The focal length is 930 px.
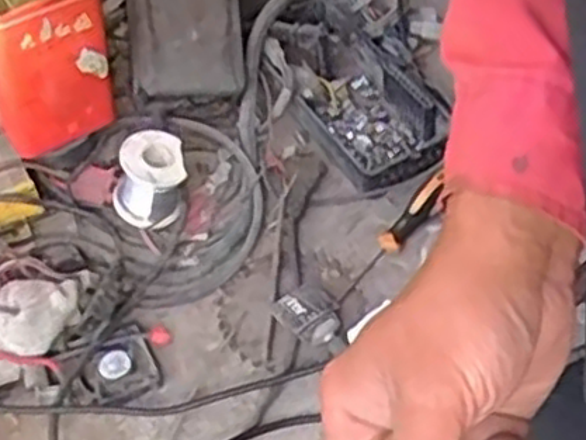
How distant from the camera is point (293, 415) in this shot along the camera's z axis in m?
0.62

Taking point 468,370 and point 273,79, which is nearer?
point 468,370

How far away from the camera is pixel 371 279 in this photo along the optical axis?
69.0cm

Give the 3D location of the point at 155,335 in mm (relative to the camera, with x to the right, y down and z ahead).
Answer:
(-100, 83, 667)

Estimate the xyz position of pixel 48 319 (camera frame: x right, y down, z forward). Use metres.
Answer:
(-0.170, 0.070, 0.642)

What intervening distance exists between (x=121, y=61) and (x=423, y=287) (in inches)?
22.86

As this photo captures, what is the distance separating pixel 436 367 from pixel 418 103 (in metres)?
0.45

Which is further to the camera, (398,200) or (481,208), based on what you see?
(398,200)

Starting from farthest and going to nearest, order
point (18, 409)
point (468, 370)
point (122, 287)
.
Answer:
point (122, 287), point (18, 409), point (468, 370)

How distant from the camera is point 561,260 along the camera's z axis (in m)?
0.37

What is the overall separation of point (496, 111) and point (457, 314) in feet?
0.29

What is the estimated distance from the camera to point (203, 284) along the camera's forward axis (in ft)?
2.29

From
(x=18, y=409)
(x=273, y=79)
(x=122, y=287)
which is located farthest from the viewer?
(x=273, y=79)

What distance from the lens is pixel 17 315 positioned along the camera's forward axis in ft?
2.11

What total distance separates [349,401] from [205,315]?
0.33 meters

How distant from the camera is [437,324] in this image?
34.5 cm

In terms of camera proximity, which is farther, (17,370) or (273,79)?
(273,79)

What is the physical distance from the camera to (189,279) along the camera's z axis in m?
0.70

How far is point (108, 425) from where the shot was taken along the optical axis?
24.93 inches

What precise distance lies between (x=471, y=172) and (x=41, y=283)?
388 millimetres

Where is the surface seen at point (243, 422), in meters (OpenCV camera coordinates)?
(-0.033, 0.137, 0.622)

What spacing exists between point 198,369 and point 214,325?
3.7cm

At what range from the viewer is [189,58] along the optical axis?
2.517ft
